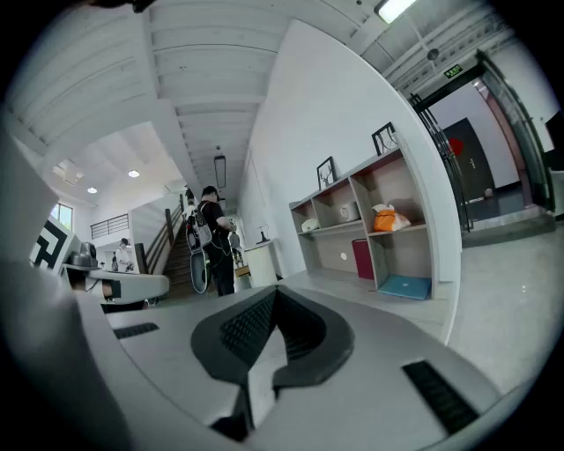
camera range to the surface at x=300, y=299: 83mm.
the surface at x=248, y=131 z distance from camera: 1977mm.
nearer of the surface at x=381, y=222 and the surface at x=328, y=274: The surface at x=381, y=222.
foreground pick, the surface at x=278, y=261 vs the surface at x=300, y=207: The surface at x=300, y=207.
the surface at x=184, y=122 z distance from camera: 1364mm.
